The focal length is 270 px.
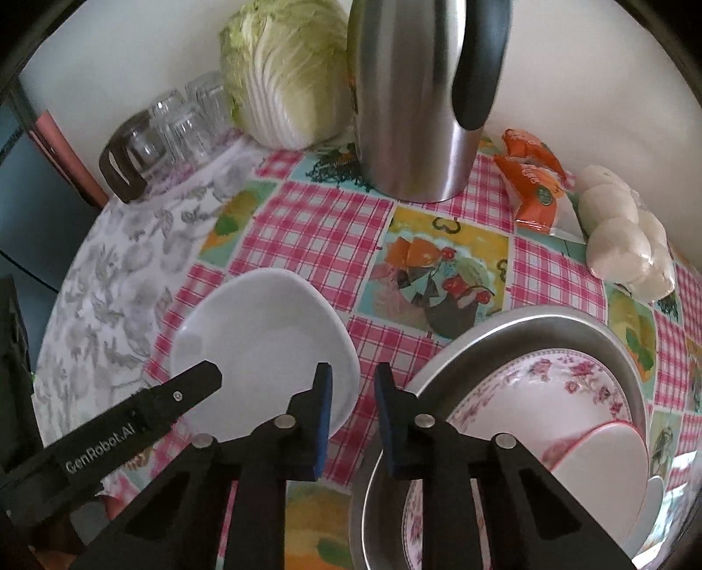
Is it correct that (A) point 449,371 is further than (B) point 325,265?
No

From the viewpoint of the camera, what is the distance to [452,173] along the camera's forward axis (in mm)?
215

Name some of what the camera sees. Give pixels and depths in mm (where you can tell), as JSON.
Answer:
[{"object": "metal tray", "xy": [526, 320], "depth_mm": 132}, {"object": "pink floral plate", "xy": [548, 381], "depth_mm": 136}, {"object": "red-rimmed white bowl", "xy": [610, 465]}, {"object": "napa cabbage", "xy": [285, 74], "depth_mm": 171}, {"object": "steel thermos jug", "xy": [416, 97], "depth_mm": 150}]

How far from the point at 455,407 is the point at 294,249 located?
18.1cm

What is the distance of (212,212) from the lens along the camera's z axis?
0.871 ft

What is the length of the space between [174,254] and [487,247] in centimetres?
32.1

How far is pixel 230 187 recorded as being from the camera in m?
0.279

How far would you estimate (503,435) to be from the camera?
6.9 cm

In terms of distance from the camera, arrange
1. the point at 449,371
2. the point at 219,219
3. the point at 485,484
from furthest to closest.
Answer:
the point at 219,219
the point at 449,371
the point at 485,484

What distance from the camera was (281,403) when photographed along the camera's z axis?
0.603 ft

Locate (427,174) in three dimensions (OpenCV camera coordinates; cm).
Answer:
(6.9, -11.3, 21.4)

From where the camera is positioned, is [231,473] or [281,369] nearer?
[231,473]

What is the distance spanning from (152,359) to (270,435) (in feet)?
0.700

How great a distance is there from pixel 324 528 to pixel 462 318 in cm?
19.4

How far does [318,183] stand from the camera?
0.869ft

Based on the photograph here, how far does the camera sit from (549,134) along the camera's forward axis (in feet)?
0.823

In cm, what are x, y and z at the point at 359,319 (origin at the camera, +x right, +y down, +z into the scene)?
(0.8, 1.4, 20.4)

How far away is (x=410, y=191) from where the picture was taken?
0.773 feet
